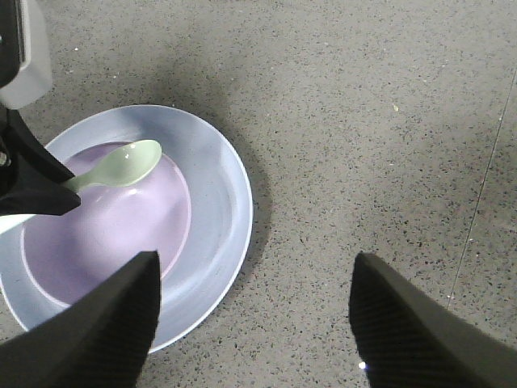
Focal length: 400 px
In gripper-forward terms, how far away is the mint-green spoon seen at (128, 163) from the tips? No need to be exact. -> It's 7 inches.
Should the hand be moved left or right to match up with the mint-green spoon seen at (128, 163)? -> Going by the photo, left.
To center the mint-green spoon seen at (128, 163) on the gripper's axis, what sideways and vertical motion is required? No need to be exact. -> Shift 4 inches left and 1 inch down.
